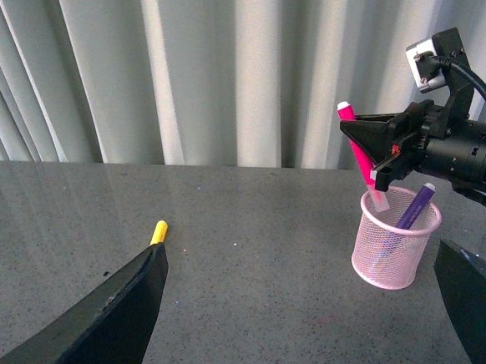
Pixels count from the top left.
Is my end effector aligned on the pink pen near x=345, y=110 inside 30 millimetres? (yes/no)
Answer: no
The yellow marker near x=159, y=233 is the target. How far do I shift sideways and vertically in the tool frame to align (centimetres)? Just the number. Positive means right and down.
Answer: [-15.7, 22.4]
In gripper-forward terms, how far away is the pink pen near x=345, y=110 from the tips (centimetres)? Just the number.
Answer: 23.3
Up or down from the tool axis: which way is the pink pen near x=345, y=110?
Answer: down
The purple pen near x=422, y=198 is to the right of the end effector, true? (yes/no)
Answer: yes
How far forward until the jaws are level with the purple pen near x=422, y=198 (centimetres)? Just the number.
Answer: 24.6
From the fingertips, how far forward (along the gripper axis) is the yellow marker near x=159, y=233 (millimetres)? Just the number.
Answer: 293
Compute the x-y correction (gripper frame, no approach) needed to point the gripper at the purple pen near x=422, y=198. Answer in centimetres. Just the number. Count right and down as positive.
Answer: [17.3, 13.6]
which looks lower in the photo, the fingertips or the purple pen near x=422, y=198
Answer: the fingertips
